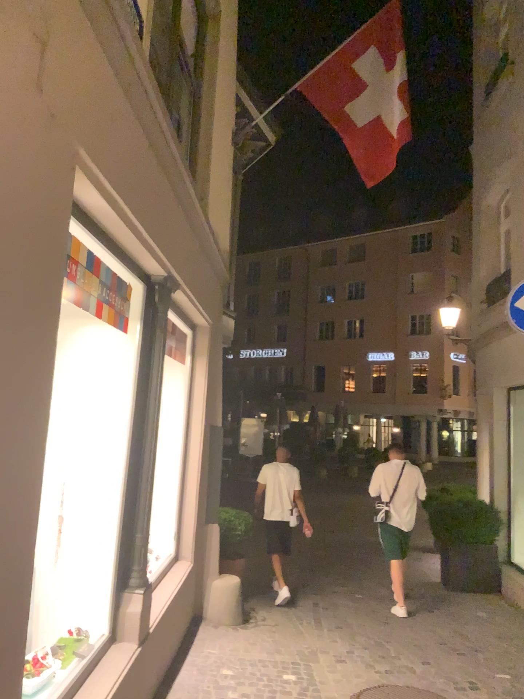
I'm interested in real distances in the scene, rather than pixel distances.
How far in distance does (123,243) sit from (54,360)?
1.08 metres

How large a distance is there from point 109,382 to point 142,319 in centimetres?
46

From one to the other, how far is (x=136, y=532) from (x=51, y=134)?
8.57 ft

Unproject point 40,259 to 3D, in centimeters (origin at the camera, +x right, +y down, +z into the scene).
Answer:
(-67, -25, 177)

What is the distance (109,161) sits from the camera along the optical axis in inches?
96.0

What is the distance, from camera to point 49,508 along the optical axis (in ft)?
11.6

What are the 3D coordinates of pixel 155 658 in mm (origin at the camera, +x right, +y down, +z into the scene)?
(-708, 2125, 3926)

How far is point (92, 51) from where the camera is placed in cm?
208

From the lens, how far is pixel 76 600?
3.48 m

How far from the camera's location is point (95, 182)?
2289 mm

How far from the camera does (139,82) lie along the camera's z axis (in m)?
2.57

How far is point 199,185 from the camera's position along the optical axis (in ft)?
14.4

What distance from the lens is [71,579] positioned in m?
3.50

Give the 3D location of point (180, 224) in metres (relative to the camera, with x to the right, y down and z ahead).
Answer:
(-0.53, -0.77, 3.80)

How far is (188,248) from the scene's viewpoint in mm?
4203

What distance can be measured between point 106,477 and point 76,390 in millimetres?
572
